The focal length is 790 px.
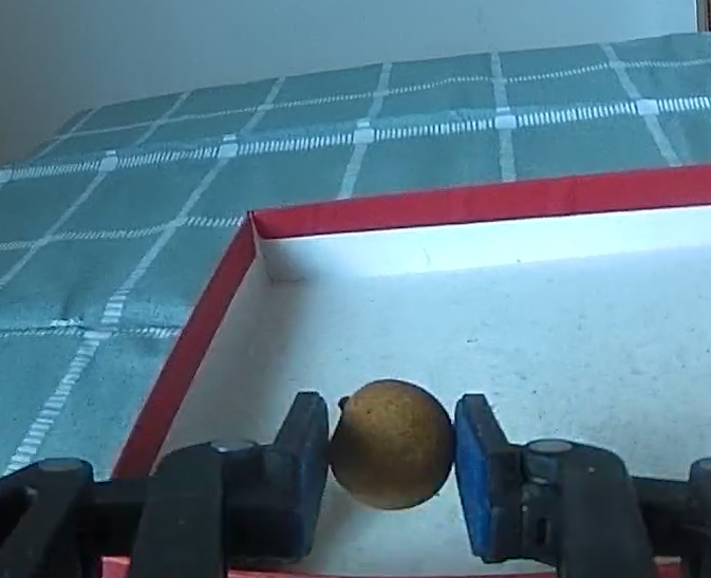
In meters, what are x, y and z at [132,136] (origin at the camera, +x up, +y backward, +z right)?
(0.116, -0.591, -0.175)

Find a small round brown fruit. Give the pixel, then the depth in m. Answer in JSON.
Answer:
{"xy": [393, 444], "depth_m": 0.133}

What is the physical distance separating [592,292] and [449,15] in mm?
602

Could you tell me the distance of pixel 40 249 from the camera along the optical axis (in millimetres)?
427

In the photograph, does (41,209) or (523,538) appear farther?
(41,209)

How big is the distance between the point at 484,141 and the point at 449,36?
1.355 feet

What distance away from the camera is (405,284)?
32.1 cm

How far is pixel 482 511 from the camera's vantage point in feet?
0.352

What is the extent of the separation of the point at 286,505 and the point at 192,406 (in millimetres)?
157

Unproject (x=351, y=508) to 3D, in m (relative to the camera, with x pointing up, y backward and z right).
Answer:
(-0.064, -0.222, -0.002)

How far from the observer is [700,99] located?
1.483ft

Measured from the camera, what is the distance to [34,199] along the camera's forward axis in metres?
0.502

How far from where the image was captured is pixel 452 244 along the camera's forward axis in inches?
12.73

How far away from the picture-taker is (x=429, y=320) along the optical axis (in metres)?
0.296

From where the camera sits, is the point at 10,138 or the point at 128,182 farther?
the point at 10,138

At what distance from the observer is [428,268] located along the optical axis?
327 millimetres

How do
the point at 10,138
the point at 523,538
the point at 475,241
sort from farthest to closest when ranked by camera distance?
the point at 10,138 > the point at 475,241 > the point at 523,538

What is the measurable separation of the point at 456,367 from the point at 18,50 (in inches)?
28.02
